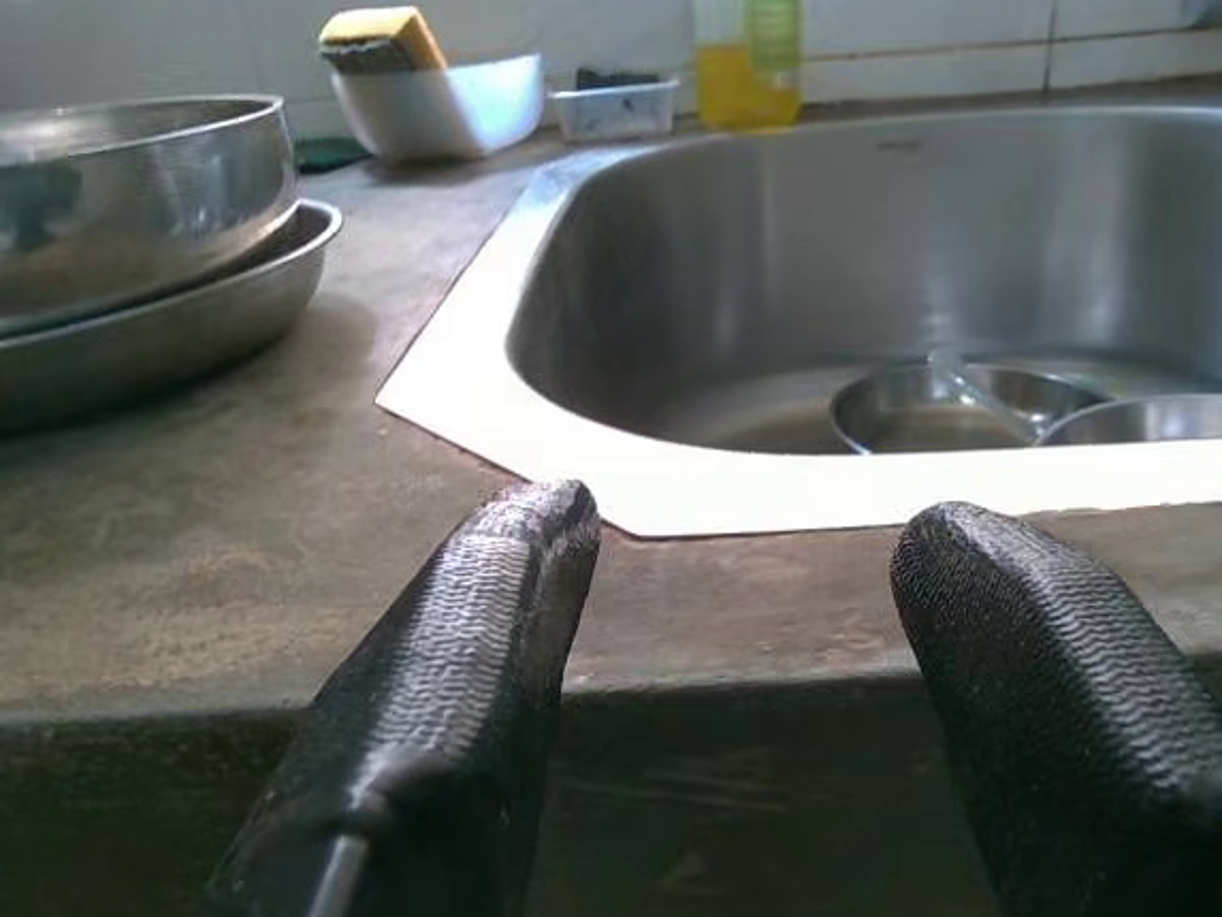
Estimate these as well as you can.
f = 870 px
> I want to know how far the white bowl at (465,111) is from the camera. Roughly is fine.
Depth: 0.52 m.
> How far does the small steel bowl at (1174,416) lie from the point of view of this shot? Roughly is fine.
Depth: 0.43 m.
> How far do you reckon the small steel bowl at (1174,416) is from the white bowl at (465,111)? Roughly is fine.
Roughly 0.43 m in a straight line.
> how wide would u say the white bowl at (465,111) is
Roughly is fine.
0.05 m wide.
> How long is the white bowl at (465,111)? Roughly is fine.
Roughly 0.12 m at its longest.
